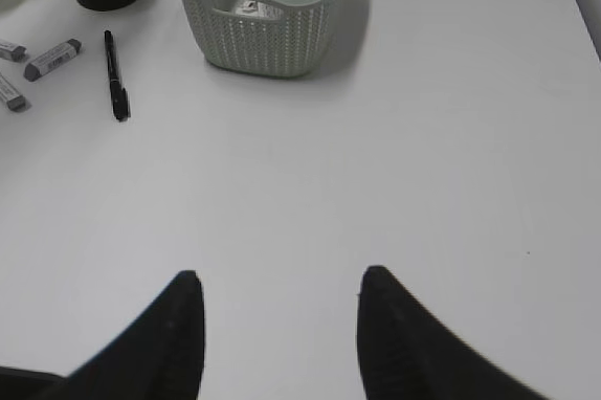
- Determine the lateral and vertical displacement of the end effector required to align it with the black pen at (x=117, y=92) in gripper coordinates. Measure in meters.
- left: 0.151 m, down: 0.038 m
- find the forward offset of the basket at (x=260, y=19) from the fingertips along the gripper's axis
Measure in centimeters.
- 38.0 cm
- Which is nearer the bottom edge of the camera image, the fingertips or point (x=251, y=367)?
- point (x=251, y=367)
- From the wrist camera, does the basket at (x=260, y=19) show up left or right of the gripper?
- left
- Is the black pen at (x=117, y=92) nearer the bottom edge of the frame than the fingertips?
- no
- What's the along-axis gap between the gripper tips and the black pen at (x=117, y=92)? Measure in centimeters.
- 39.3 cm
